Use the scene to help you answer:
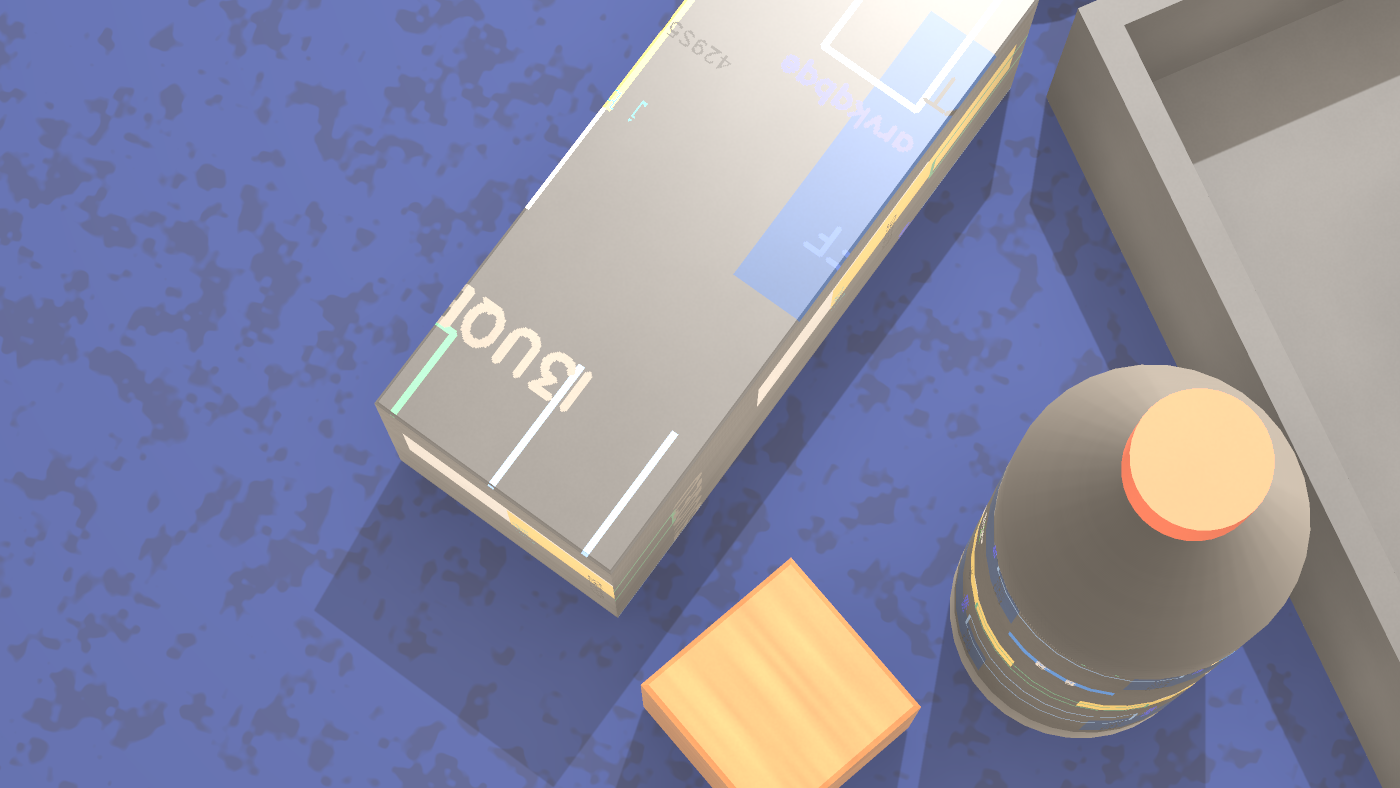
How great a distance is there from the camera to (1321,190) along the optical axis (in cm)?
87.9

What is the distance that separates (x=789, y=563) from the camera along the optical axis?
80.8 cm

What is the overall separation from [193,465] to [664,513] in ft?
0.480

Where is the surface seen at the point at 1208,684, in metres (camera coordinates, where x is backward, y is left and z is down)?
(-0.852, -0.138, 0.079)

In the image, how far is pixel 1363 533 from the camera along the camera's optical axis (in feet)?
2.576

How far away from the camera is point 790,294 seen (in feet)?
2.616

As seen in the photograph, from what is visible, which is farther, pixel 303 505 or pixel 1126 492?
pixel 303 505

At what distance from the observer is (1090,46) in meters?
0.819

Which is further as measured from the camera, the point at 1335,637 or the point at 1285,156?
the point at 1285,156

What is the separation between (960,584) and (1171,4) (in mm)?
161

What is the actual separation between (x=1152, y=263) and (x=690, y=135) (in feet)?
0.447

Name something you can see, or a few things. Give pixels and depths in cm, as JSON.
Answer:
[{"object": "bottle", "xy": [1128, 550], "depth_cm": 67.6}]

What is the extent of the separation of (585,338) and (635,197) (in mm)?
39

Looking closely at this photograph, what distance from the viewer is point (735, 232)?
801 millimetres

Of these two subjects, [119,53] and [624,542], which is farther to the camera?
[119,53]

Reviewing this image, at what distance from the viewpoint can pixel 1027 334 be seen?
0.873 metres

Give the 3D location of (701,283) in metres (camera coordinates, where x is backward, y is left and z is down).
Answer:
(-0.798, 0.000, -0.028)

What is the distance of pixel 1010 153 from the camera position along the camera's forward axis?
0.884m
